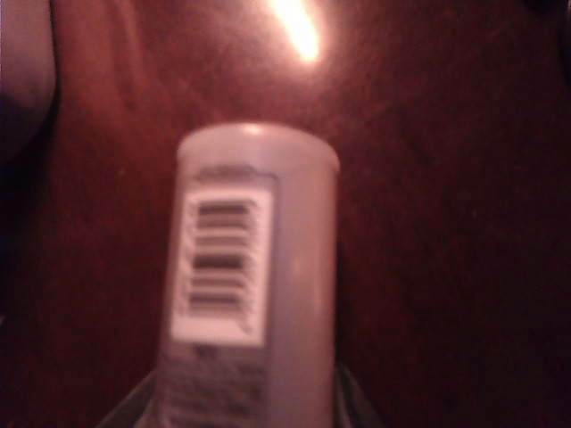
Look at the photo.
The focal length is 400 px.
Q1. What's the distance to the spot at pixel <129, 360> from the camera position? I need it in inches.
A1. 4.4

Q2. Of the two, the pale bottle at <250, 268> and the spot at pixel <134, 226>, which is closest to the camera?
A2. pale bottle at <250, 268>

Q3. Please estimate how far the spot at pixel <528, 218> lies from the pale bottle at <250, 268>. I need it in inches.
A3. 3.4

Q4. Is the spot at pixel <431, 372> or the spot at pixel <320, 342> the nearer one?
A4. spot at pixel <320, 342>

Q5. How far is the spot at pixel <528, 218> from me, looking through this camera? I need it in inches.
A5. 4.6

Q6. Where along the depth axis is the spot at pixel <61, 385>, counting from the camera? I need it in inches.
A6. 4.4

Q7. From where this photo was taken, how far away is the spot at pixel <409, 267>? I need it in inches.
A7. 4.5

